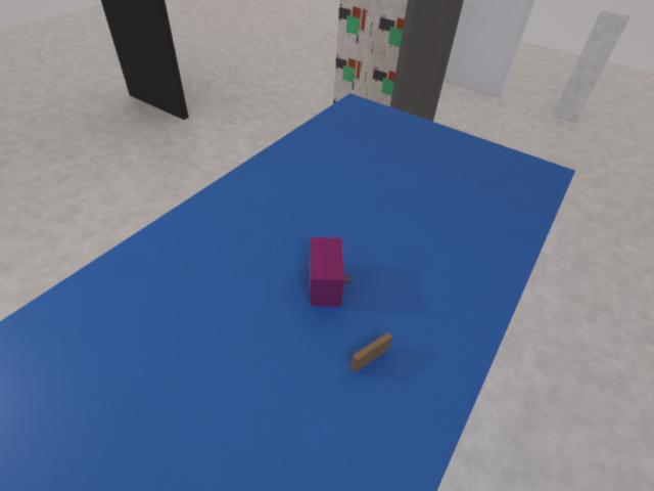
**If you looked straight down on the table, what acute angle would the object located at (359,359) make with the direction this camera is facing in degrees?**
51

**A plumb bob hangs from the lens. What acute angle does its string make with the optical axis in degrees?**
45

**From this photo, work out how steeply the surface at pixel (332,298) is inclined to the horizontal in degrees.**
90

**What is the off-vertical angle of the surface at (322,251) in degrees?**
90

